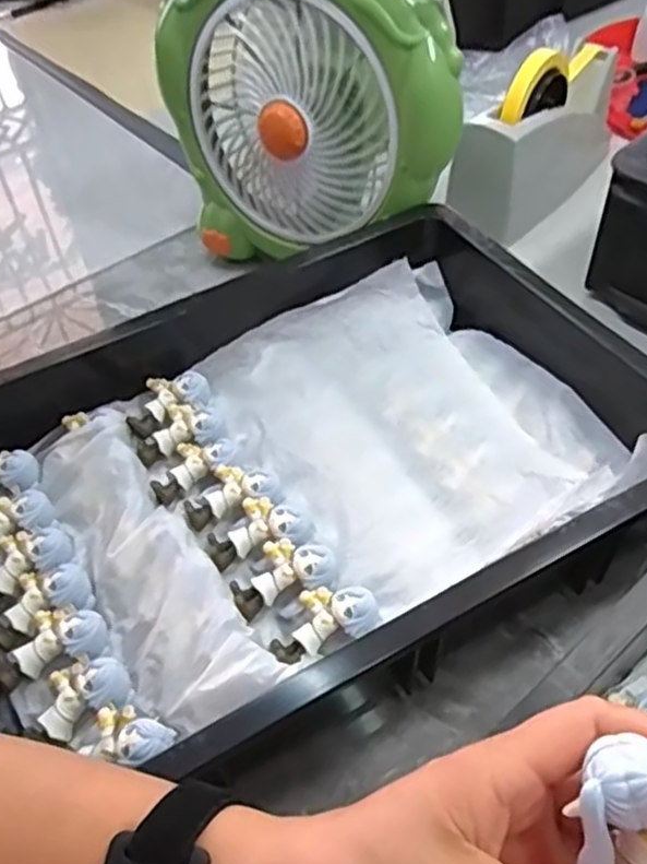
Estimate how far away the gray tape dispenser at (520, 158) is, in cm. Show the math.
Edges: (613, 50), (461, 217)
Real span ≈ 21.7 cm
Apparent span = √((613 − 461)² + (217 − 50)²) = 226 px
Focal length ≈ 720 px
Distance from the camera = focal length × real span / apparent span = 720 × 21.7 / 226 = 69.1 cm
